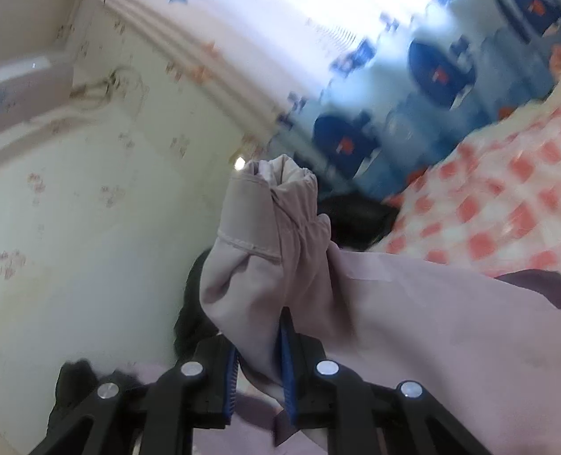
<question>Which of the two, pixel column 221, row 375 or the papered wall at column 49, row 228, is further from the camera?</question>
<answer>That would be the papered wall at column 49, row 228.</answer>
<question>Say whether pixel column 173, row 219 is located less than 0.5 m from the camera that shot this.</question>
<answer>no</answer>
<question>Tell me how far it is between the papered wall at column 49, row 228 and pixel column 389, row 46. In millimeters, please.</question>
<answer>Just about 1268 mm.</answer>
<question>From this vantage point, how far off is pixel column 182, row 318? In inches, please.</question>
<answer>I'd say 32.1 in.</answer>
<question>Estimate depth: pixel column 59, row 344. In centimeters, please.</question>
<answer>Roughly 56.9 cm from the viewpoint.</answer>
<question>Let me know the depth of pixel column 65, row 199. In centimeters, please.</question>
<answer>Approximately 80.7 cm.</answer>
